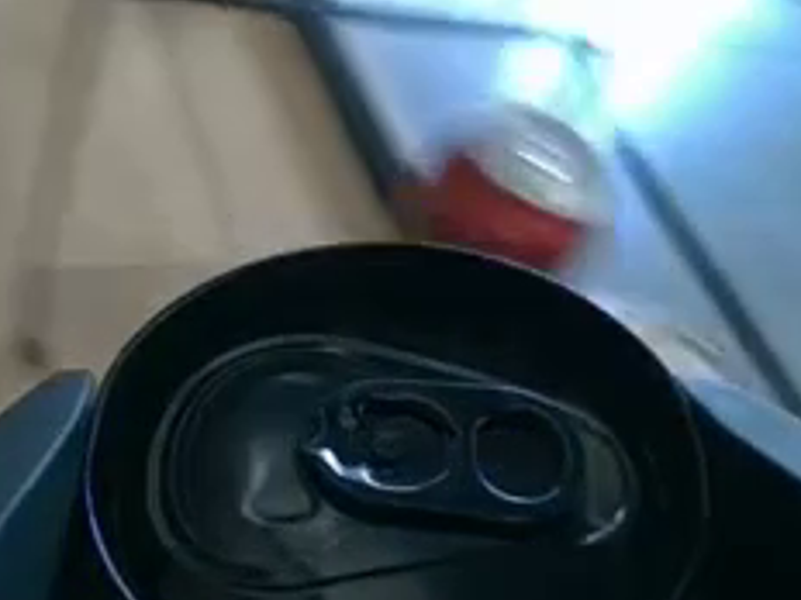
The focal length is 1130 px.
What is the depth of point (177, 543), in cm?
9.0
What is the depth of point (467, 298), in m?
0.112
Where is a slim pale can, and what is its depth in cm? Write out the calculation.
Pixel: (395, 536)
Opposite edges: (91, 546), (702, 546)
Size in the image = 702 - 91 = 611 px
Real size ~ 4.9 cm
Depth = focal length * real size / size in the image = 1130 * 4.9 / 611 = 9.1 cm
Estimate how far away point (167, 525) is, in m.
0.092
